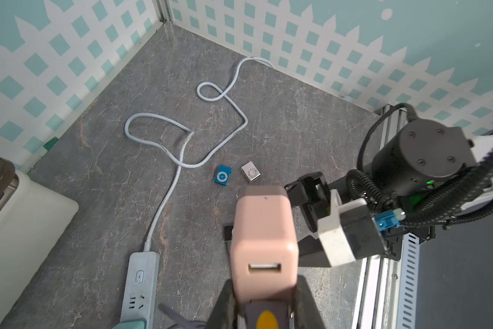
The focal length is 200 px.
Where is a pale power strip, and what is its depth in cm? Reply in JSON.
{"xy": [141, 275], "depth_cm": 35.1}
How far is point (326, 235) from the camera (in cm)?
16.7
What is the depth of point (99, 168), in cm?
43.2
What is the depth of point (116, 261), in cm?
37.8
